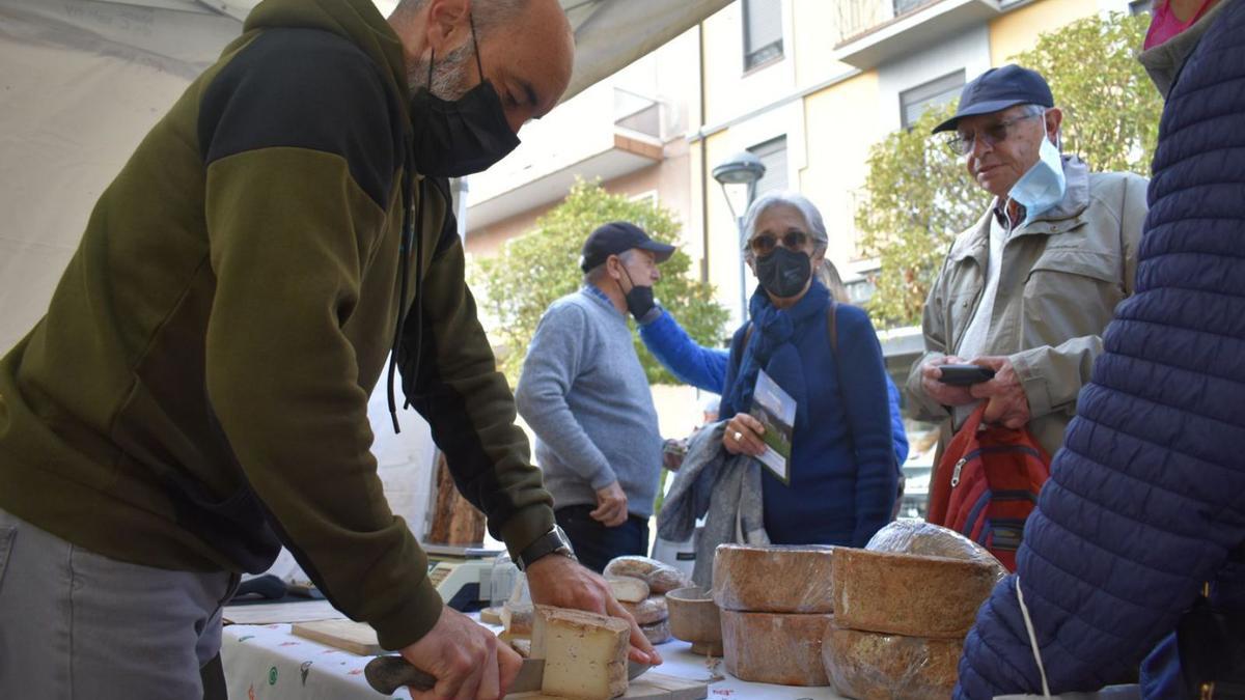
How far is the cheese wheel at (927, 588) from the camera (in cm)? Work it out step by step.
Edges: (832, 565), (997, 580)
Physical size ~ 21.3 cm
Size in pixels = sqrt((997 - 832)**2 + (580 - 565)**2) = 166 px
Focal length ~ 940 px
Distance from the camera = focal length * physical size / size in pixels = 940 * 21.3 / 166 = 120.6 cm
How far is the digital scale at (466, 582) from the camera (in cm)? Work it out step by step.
Edges: (429, 574), (518, 574)
Physical size ~ 23.0 cm
Size in pixels = 518 - 429 = 89 px
Distance from the camera = focal length * physical size / size in pixels = 940 * 23.0 / 89 = 242.9 cm
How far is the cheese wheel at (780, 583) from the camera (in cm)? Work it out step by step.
Edges: (712, 578), (834, 579)
Physical size ~ 18.6 cm
Size in pixels = sqrt((834 - 712)**2 + (579 - 578)**2) = 122 px
Distance from the camera = focal length * physical size / size in pixels = 940 * 18.6 / 122 = 143.3 cm
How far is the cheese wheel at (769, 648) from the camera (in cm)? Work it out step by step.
Edges: (722, 647), (822, 650)
Physical size ~ 15.0 cm
Size in pixels = sqrt((822 - 722)**2 + (650 - 647)**2) = 100 px
Distance from the camera = focal length * physical size / size in pixels = 940 * 15.0 / 100 = 141.0 cm
